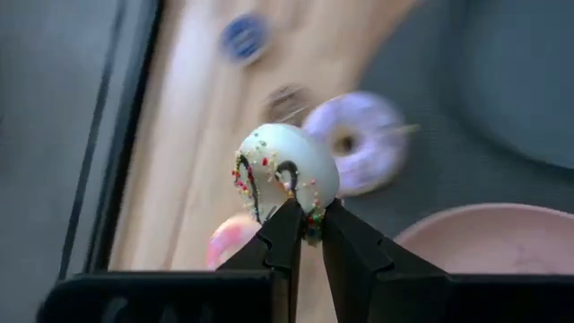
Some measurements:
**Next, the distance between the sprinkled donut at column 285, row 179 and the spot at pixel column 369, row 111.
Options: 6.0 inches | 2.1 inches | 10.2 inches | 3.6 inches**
6.0 inches

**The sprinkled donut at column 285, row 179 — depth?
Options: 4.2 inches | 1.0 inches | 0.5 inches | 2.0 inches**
4.2 inches

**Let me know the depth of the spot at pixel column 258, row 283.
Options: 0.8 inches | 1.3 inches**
1.3 inches

